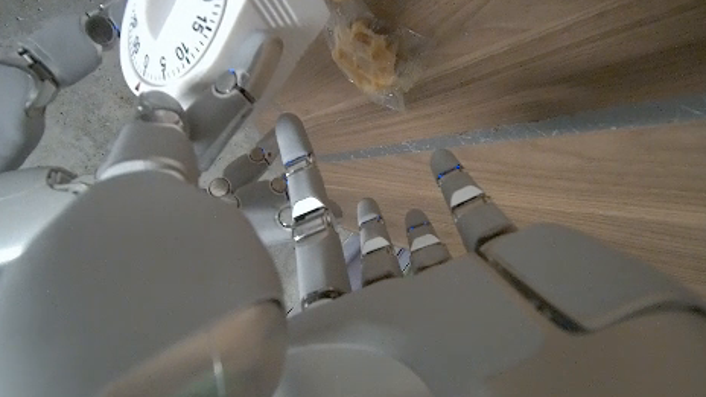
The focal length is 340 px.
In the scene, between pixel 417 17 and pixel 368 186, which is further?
pixel 368 186

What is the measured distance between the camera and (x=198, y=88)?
5.86 inches

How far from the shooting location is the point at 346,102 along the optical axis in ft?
1.670

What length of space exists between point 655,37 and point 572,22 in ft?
0.149

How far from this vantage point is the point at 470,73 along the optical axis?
0.322m

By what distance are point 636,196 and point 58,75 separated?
408 mm

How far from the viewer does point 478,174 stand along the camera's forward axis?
0.417m

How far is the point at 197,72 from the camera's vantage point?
146mm

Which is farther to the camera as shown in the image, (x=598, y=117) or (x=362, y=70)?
(x=362, y=70)

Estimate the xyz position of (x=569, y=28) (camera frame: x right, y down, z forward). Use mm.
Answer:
(148, -107, 238)

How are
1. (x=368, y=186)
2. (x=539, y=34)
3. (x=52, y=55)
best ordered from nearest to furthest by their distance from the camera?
(x=52, y=55)
(x=539, y=34)
(x=368, y=186)

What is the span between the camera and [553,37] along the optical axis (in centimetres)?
25.0

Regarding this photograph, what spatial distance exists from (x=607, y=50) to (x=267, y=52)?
0.225 m

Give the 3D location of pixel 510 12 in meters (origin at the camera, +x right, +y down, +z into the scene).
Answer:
(0.116, -0.127, 0.258)

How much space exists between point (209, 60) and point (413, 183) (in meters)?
0.427

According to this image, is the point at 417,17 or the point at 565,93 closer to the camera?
the point at 565,93

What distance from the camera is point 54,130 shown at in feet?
2.673

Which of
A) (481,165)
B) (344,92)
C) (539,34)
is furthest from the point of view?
(344,92)

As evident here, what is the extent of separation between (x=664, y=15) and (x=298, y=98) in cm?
49.3

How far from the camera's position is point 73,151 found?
0.836 m

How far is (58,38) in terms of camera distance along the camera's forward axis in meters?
0.158

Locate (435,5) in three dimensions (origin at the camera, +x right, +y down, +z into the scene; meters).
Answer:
(0.070, -0.152, 0.295)

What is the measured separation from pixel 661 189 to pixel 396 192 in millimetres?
367
